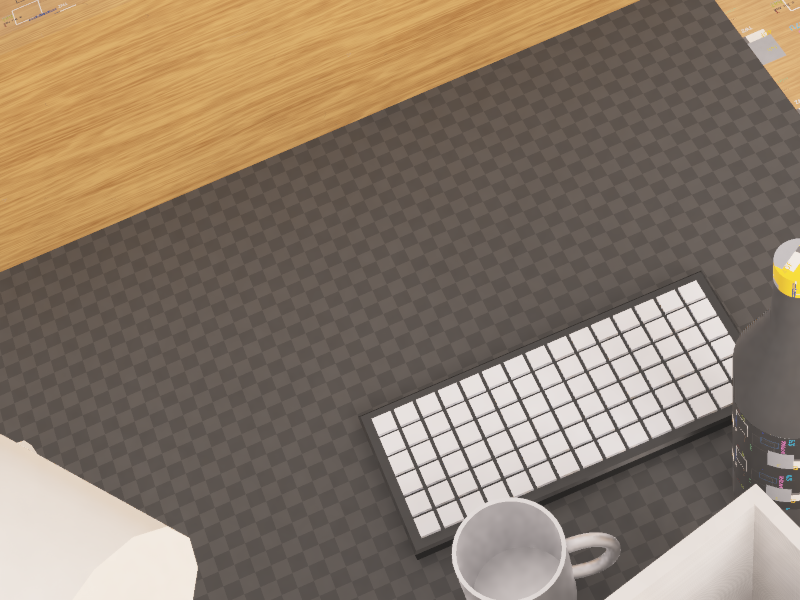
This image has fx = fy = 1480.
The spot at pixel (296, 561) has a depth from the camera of 113.7 cm.
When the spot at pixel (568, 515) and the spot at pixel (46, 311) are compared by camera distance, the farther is the spot at pixel (46, 311).
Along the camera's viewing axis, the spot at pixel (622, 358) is 115.9 cm out.
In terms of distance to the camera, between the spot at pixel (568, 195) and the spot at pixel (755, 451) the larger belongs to the spot at pixel (568, 195).
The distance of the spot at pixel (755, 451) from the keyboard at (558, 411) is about 19.3 cm.
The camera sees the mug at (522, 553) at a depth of 110.1 cm.
